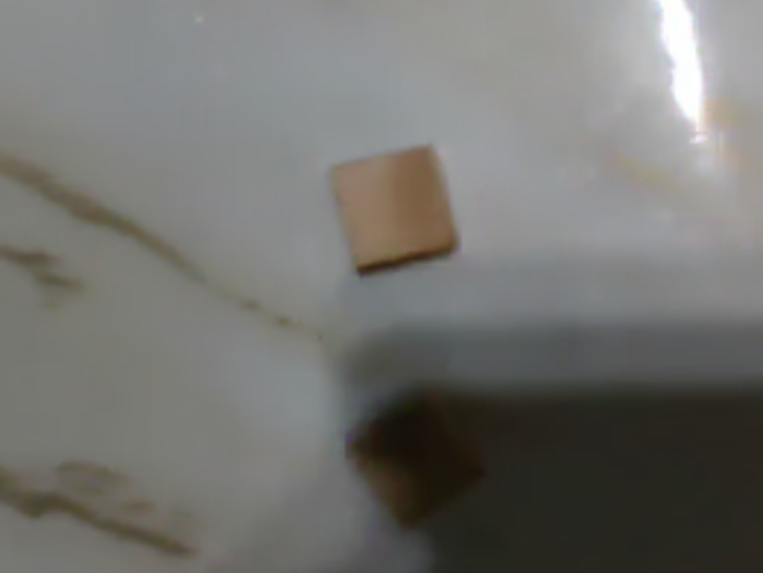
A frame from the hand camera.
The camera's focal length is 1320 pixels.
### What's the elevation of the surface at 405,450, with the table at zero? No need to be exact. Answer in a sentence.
It's 2cm up.

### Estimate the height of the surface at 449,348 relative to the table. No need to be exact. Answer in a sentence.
Its height is 0cm.

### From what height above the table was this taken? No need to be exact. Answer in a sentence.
The camera is at 26cm.

